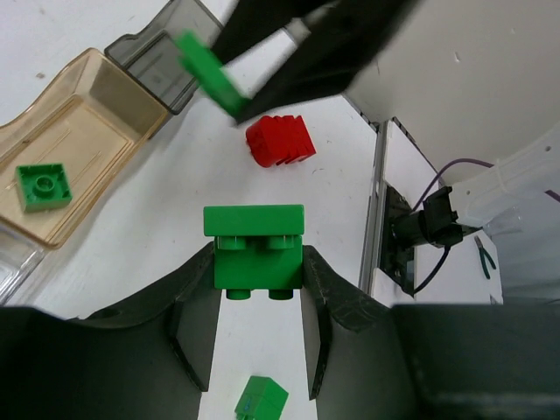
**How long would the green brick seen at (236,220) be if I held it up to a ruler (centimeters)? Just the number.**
3.2

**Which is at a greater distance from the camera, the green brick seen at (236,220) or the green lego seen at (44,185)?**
green lego

